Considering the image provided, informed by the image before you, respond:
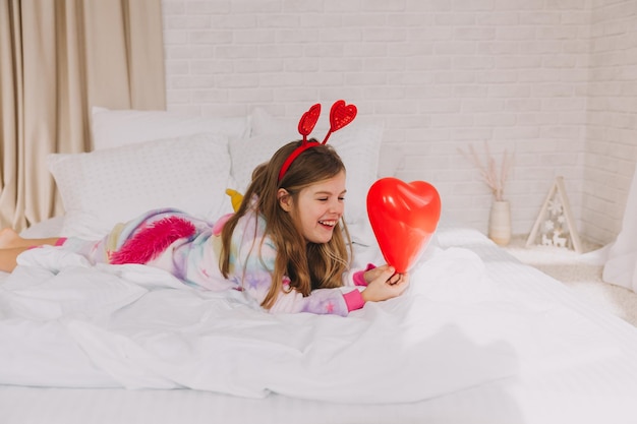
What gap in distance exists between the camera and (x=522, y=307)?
55.6 inches

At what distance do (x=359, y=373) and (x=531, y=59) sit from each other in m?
2.68

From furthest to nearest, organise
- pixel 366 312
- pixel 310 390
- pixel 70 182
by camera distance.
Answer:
pixel 70 182 → pixel 366 312 → pixel 310 390

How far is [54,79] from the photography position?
10.3ft

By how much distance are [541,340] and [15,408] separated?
0.92 m

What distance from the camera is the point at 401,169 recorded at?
11.3 ft

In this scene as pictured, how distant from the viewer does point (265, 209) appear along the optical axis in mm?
1721

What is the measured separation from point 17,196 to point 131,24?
3.16 feet

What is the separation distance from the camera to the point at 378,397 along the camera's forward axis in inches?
45.0

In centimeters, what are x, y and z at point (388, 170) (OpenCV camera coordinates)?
(30, -18, 296)

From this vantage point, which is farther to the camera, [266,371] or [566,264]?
[566,264]

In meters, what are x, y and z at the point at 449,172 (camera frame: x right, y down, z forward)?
(0.66, -0.20, 3.49)

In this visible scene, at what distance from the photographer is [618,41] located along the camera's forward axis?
3.19m

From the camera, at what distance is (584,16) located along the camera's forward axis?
3400mm

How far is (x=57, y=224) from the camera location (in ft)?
8.79

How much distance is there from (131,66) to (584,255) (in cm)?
225

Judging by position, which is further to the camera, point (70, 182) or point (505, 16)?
point (505, 16)

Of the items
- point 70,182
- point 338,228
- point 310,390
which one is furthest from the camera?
point 70,182

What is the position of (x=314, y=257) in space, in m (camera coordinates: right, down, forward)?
(-0.01, 0.12, 1.82)

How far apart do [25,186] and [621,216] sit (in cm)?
276

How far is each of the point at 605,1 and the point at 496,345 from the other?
8.53 feet

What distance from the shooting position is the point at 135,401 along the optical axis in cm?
117
